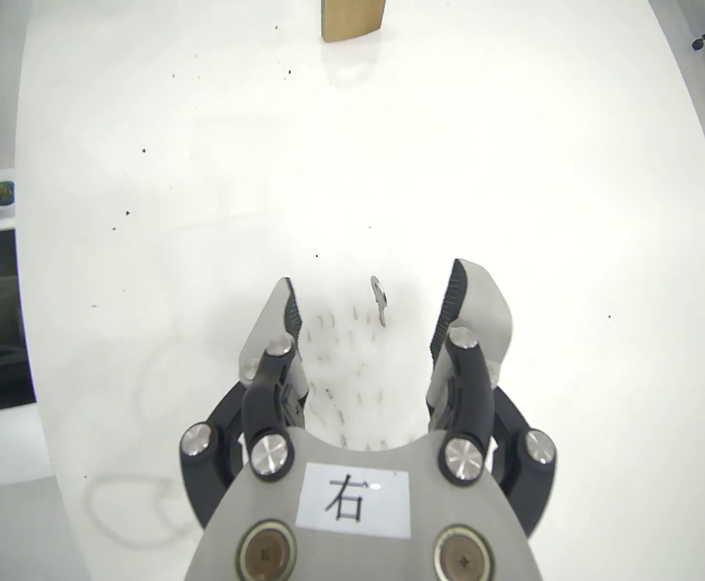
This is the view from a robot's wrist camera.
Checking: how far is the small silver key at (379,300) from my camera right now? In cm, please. 16.3 cm or so.
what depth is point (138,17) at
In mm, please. About 167 mm from the camera.
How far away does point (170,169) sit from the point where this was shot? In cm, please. Looks like 16.0 cm.
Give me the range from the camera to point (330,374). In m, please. Somewhere near 0.156 m.
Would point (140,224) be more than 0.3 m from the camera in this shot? Nope
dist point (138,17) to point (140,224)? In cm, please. I get 16.1 cm.
